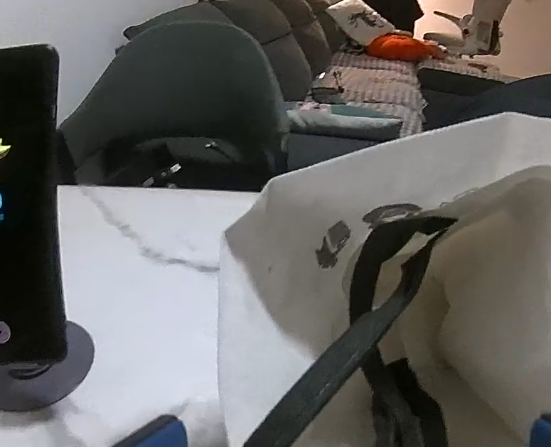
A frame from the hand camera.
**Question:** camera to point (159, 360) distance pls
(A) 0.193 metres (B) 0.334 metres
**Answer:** (B) 0.334 metres

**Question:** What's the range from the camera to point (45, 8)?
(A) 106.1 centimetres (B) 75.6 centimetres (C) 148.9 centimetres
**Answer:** (A) 106.1 centimetres

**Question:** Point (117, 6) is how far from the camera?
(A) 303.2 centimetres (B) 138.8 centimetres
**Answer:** (B) 138.8 centimetres

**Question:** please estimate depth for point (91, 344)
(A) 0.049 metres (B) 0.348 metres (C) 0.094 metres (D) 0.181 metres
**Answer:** (B) 0.348 metres

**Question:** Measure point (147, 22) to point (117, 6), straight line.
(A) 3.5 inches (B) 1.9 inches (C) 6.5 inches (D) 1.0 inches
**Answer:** (C) 6.5 inches

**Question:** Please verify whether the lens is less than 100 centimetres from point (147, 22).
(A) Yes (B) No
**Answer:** (B) No

